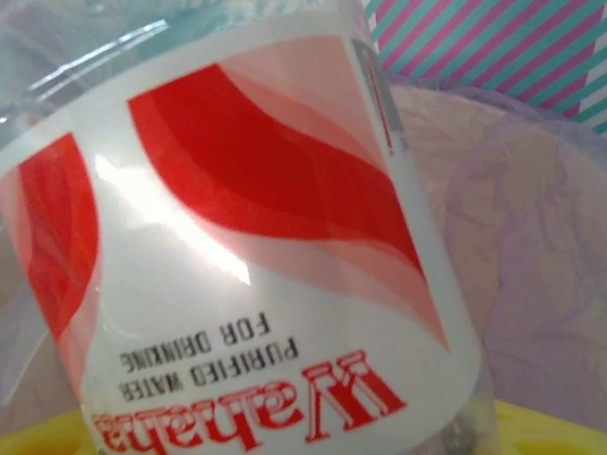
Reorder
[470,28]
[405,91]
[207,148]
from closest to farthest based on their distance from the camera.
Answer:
[207,148], [470,28], [405,91]

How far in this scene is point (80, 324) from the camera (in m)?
0.055

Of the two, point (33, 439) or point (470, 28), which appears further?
point (470, 28)

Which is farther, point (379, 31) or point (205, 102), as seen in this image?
point (379, 31)

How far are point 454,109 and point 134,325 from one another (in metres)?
0.180

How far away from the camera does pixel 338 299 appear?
55 mm

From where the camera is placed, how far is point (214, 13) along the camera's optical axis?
5.8cm

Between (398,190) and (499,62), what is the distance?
0.161 metres

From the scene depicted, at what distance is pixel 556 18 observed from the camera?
17.1cm

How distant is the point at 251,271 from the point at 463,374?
0.034 m

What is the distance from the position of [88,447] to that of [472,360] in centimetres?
5.9

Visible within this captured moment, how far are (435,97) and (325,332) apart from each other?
177 mm

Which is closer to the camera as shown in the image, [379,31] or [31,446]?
[31,446]

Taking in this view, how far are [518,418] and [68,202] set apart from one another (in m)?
0.077

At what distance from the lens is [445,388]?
60mm

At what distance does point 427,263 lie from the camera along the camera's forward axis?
0.206ft

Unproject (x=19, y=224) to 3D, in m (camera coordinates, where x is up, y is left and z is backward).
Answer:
(0.000, 0.037, -0.057)

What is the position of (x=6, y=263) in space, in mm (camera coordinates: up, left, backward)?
(-18, 150, -219)

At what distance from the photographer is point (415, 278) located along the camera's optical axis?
0.198 ft

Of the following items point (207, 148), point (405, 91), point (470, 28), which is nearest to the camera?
point (207, 148)

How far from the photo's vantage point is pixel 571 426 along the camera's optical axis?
0.235 ft

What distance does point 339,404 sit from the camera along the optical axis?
0.178 feet

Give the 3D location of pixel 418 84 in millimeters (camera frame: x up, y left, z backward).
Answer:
(69, -55, -217)
